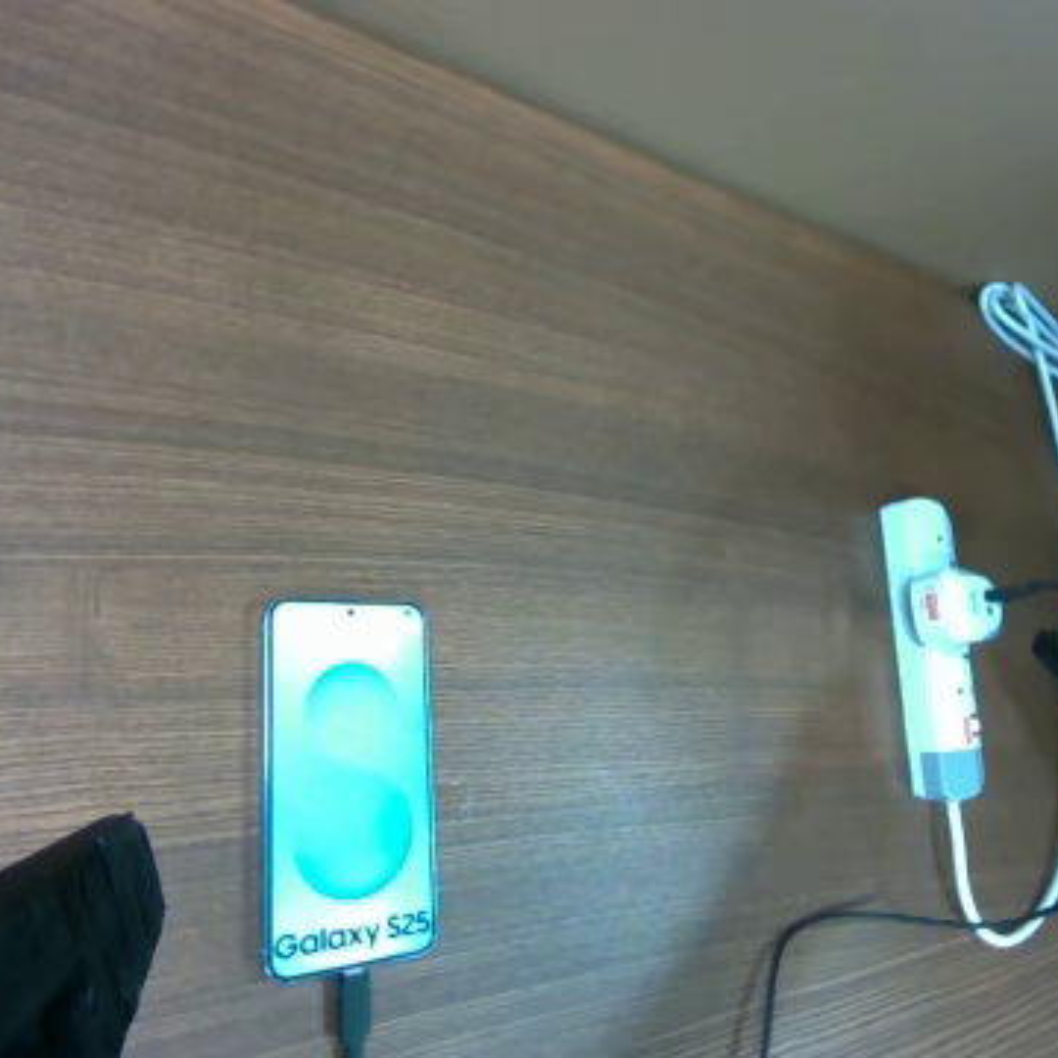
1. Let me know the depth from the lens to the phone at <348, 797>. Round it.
I'd say 0.38 metres.
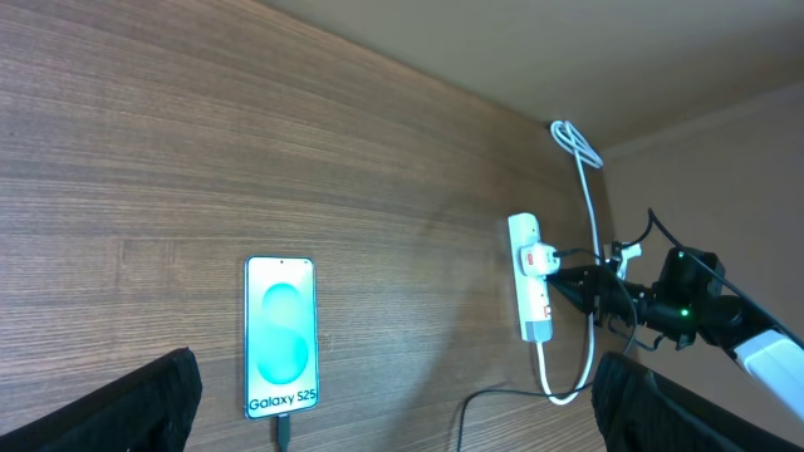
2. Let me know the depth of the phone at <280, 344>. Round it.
I'd say 0.38 metres.
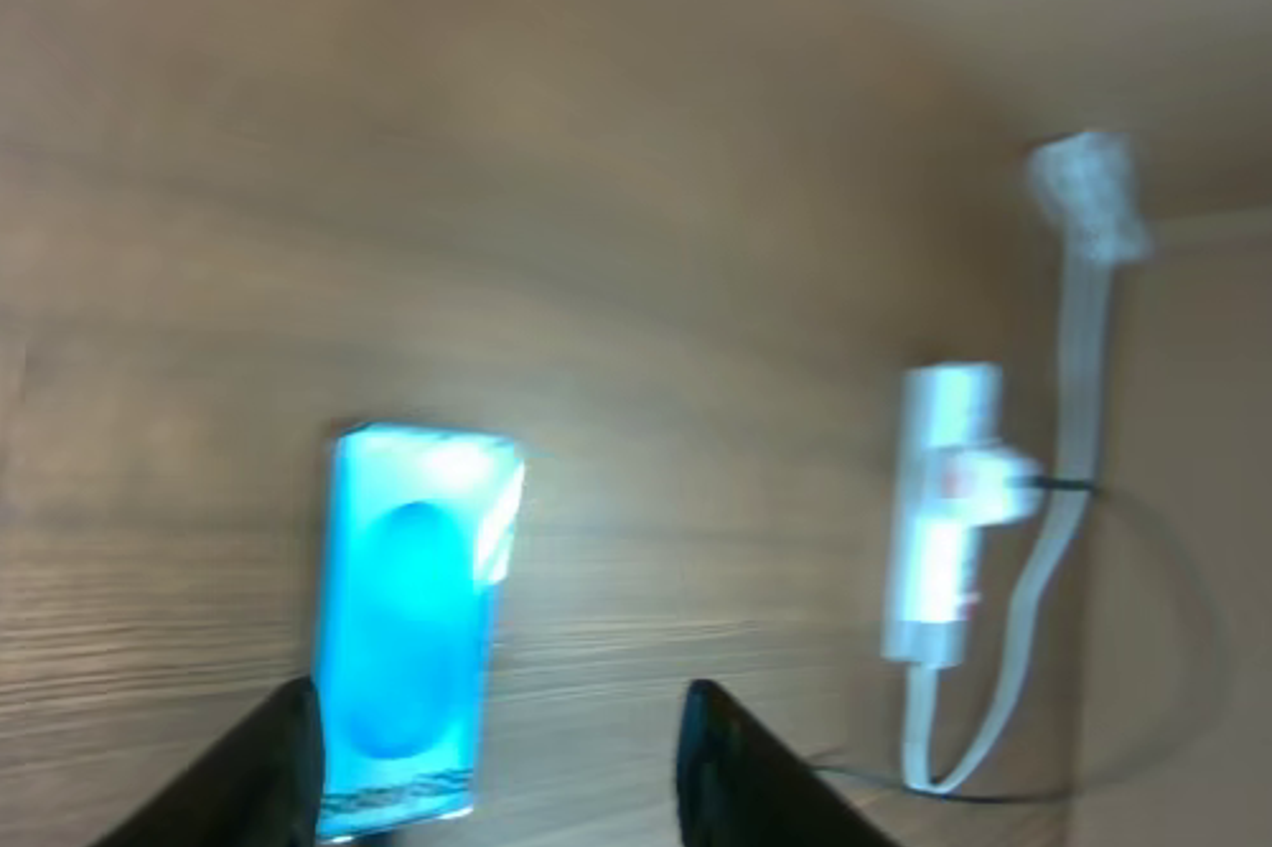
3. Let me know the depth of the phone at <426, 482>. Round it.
I'd say 0.30 metres.
